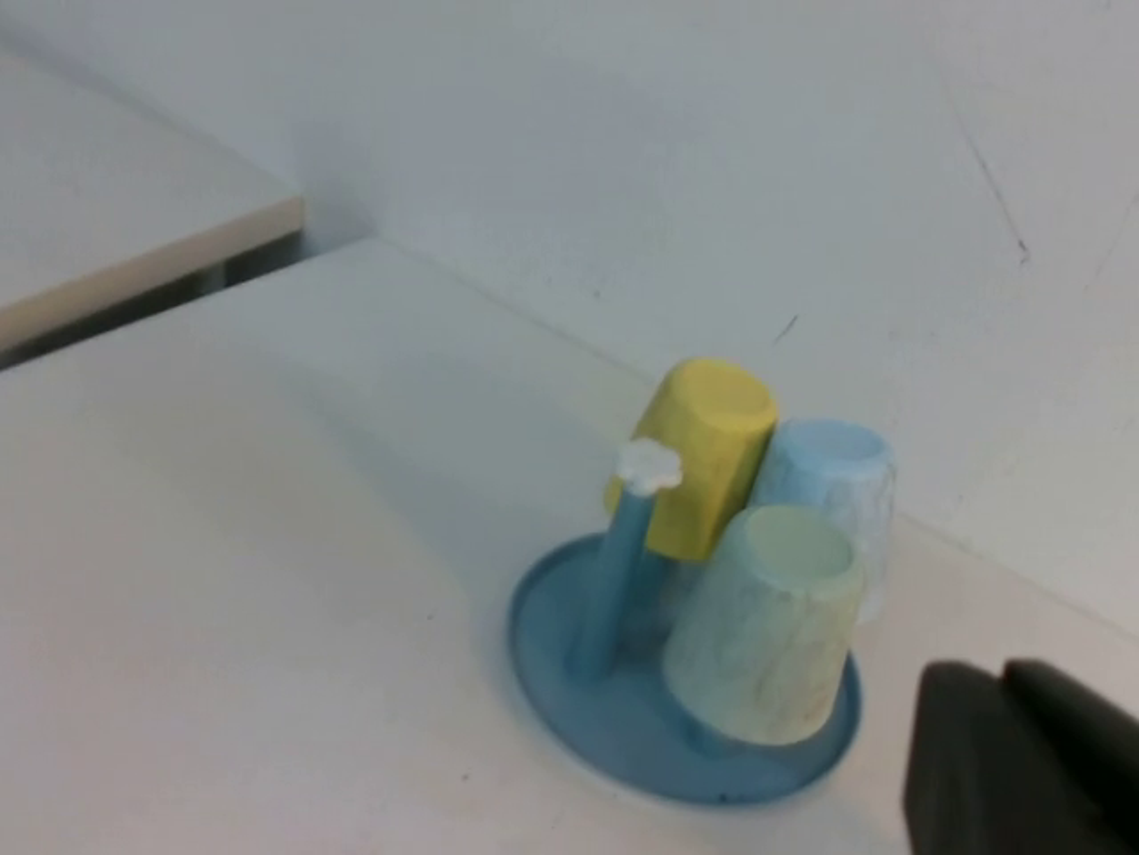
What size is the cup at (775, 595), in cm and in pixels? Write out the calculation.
Real span ≈ 10.1 cm
Endpoints: (729, 737), (804, 510)
Apparent span = sqrt((804 - 729)^2 + (737 - 510)^2) = 239 px
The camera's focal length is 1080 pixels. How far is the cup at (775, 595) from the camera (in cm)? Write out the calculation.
Depth = focal length * real span / apparent span = 1080 * 10.1 / 239 = 45.6 cm
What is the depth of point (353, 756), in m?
0.477
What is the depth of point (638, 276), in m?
0.752
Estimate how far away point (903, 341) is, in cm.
64.9
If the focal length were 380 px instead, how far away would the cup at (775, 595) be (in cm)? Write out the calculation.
Depth = focal length * real span / apparent span = 380 * 10.1 / 239 = 16.1 cm
